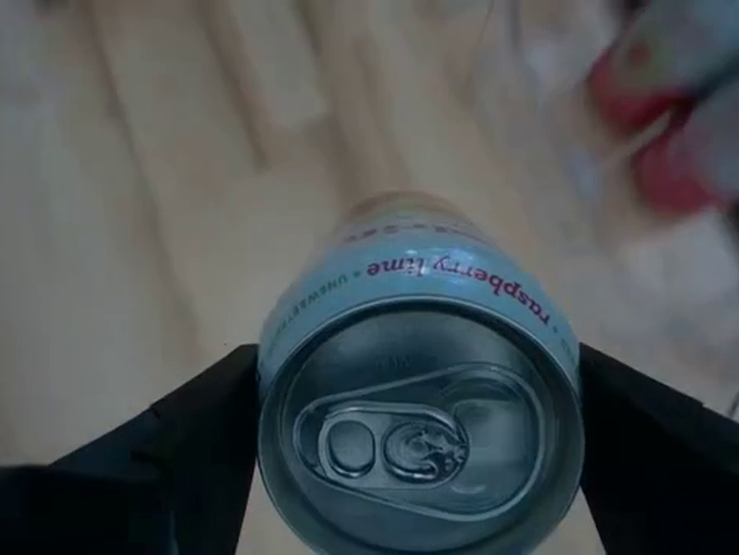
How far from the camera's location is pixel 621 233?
14.17 inches

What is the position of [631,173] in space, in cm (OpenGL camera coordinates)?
(19.2, 7.6, -37.0)

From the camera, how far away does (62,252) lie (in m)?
0.316

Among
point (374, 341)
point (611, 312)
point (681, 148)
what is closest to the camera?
point (374, 341)

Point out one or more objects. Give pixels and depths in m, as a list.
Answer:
- white can [419,404]: 0.080 m

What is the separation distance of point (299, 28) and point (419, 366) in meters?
0.352

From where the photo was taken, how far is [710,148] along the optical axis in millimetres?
303

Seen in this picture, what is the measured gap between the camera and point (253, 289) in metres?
0.326

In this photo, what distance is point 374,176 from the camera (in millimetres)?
349

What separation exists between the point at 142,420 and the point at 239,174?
0.951 feet

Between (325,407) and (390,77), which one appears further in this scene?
(390,77)

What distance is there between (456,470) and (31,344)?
0.318 metres

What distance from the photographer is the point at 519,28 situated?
0.383 meters

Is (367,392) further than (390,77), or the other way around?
(390,77)

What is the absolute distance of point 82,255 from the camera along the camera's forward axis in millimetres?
317

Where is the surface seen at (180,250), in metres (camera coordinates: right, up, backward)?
(-0.125, 0.018, -0.325)

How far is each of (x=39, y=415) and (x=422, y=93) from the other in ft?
1.092

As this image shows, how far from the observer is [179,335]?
315mm
